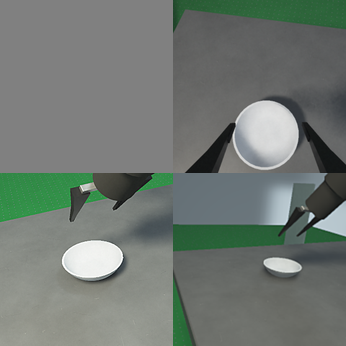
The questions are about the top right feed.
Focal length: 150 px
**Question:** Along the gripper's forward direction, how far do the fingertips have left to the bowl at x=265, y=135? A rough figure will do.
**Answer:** about 7 centimetres

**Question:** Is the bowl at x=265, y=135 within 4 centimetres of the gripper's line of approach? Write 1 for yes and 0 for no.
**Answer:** 0

